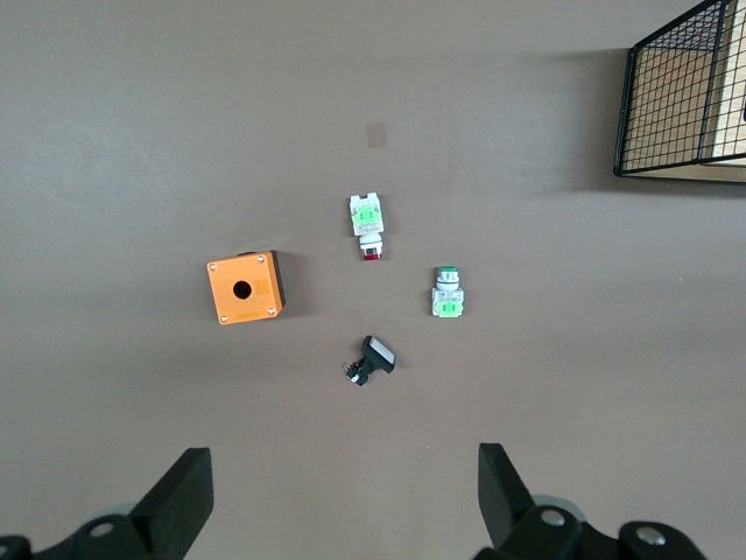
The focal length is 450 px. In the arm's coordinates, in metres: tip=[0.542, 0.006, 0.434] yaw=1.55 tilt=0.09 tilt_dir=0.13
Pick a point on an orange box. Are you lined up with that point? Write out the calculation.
Orange box: pixel (245, 280)
Going straight down, the gripper lands at: (364, 273)
Gap right in the image ≈ -0.140 m
Gap up in the image ≈ 0.003 m
Image right, in the arm's axes = (cos(yaw), sin(yaw)) = (cos(1.55), sin(1.55)) = (0.021, 1.000)
Image up, in the arm's axes = (-sin(yaw), cos(yaw)) = (-1.000, 0.021)
Move = gap right * image right + gap up * image up = -0.140 * (0.021, 1.000) + 0.003 * (-1.000, 0.021) = (-0.006, -0.140) m
New position = tip + move = (0.542, 0.006) + (-0.006, -0.140) = (0.536, -0.134) m
Length of the move = sqrt((-0.006)^2 + (-0.140)^2) = 0.140 m
Lined up (within 0.02 m)? 0.140 >= 0.02, so no
